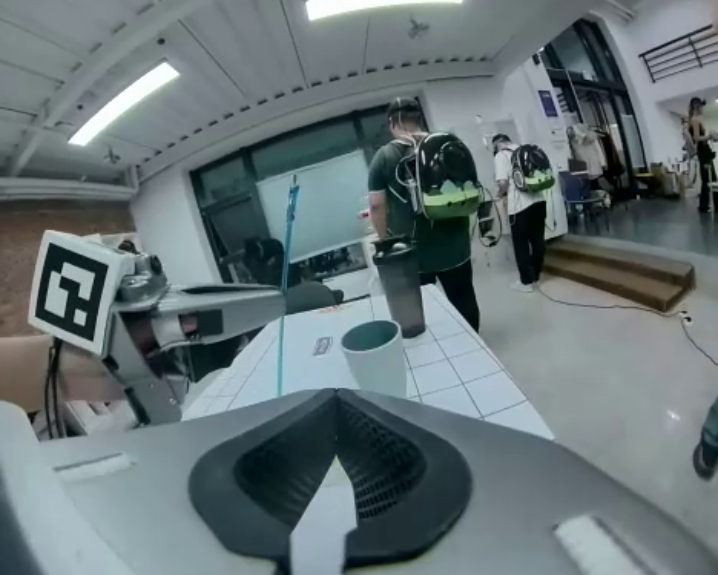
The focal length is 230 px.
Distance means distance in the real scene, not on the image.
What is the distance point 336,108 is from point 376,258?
3.157 m

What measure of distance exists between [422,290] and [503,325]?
58.05 inches

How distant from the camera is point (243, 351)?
0.631 metres

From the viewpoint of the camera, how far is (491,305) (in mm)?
2115

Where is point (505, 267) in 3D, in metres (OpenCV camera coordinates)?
(1.857, -0.234, 2.700)

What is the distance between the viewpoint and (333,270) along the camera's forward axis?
3566 mm

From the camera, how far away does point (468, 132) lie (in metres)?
2.253

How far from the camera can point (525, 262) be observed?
2043mm

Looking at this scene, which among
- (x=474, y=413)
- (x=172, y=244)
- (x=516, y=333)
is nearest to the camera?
(x=474, y=413)

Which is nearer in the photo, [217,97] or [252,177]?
[217,97]

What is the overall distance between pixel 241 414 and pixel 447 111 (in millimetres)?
3659

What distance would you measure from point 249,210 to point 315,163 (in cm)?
121.1

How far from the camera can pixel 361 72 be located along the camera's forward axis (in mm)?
2268

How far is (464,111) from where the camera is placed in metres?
2.545

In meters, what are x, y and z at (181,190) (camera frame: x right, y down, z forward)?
(-2.501, -1.359, 2.594)

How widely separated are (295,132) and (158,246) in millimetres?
2676

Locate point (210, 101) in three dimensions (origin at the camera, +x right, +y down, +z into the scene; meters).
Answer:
(-1.652, -2.107, 1.868)

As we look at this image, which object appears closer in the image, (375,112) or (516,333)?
(516,333)

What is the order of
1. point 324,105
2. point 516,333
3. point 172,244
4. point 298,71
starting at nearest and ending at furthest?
1. point 516,333
2. point 298,71
3. point 324,105
4. point 172,244

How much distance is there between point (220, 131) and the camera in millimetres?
2371

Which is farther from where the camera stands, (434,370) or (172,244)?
(172,244)

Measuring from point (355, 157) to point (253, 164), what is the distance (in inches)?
59.18

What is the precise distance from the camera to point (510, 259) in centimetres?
265.7
